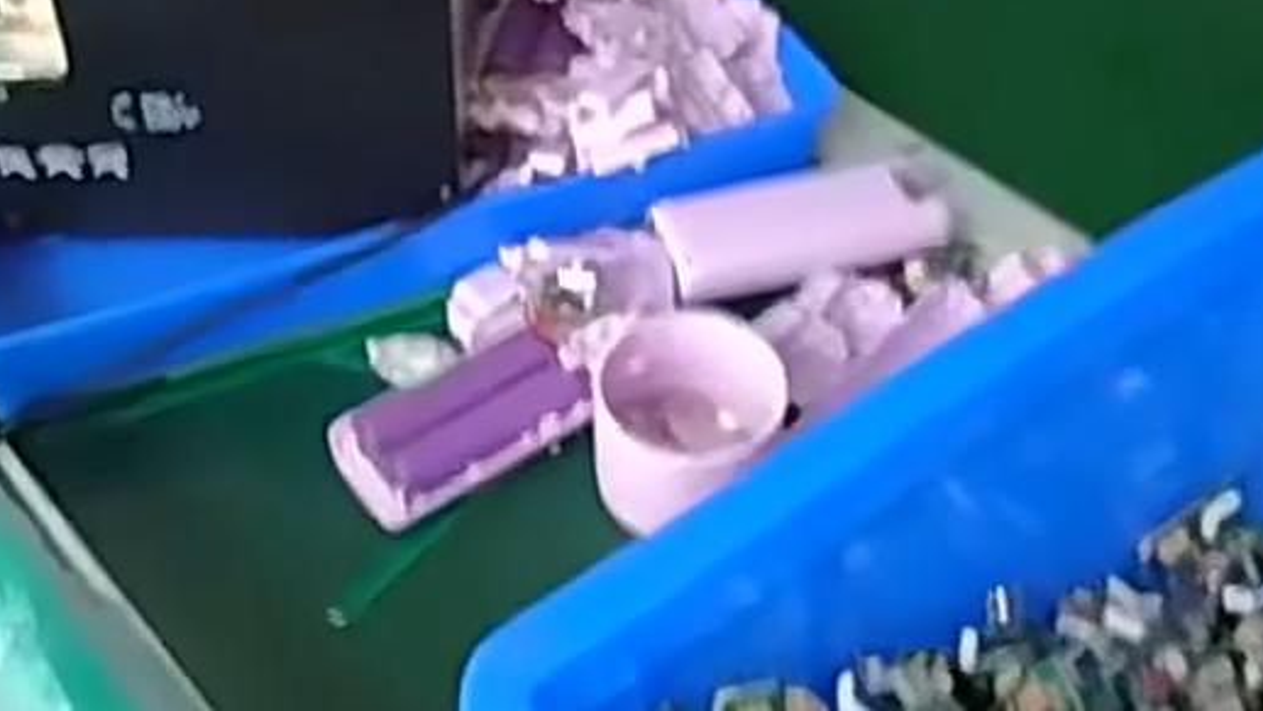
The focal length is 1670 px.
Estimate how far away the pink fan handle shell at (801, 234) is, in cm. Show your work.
Opposite edges: (667, 257), (942, 199)
True span ~ 9.9 cm
Apparent span = sqrt((942 - 667)**2 + (257 - 199)**2) = 281 px
Distance = focal length * true span / apparent span = 1670 * 9.9 / 281 = 58.8 cm
